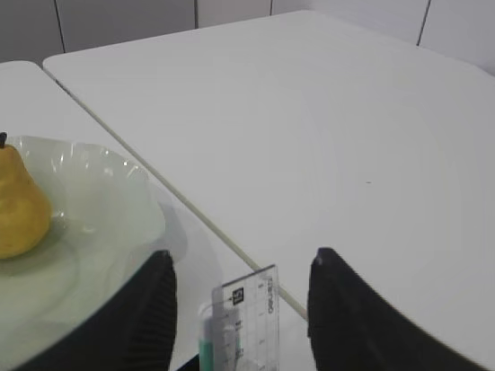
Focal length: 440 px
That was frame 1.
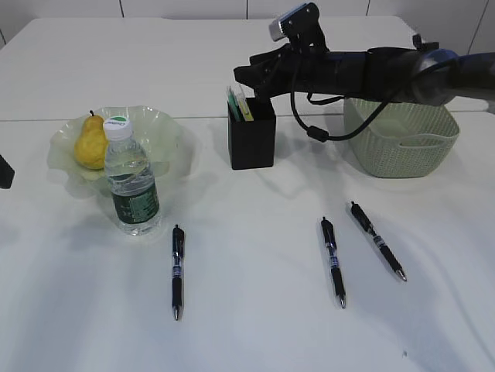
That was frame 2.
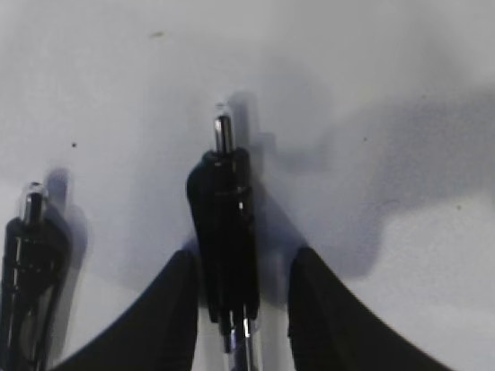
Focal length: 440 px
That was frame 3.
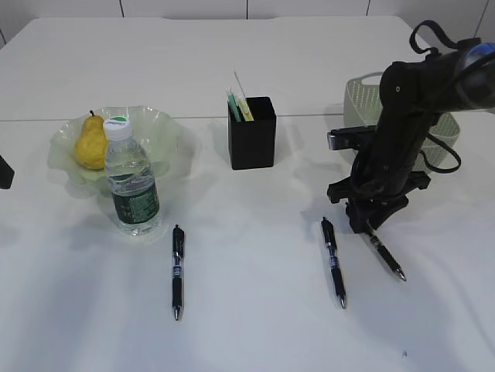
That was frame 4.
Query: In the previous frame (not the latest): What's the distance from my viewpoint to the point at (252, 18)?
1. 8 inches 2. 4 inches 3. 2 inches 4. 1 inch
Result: 2
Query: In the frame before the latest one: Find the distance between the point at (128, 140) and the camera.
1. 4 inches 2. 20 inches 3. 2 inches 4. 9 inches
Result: 1
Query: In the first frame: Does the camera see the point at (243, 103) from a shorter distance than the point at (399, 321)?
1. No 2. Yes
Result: 1
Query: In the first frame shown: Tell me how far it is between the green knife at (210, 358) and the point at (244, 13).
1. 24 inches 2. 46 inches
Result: 2
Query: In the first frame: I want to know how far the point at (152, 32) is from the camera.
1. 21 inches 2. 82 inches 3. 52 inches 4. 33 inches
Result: 3
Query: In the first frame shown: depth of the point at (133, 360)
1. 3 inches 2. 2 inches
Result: 1
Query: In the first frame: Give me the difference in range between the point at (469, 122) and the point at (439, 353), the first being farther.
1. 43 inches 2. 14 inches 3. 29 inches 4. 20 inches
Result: 4
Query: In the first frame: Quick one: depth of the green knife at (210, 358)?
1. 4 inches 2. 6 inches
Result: 2
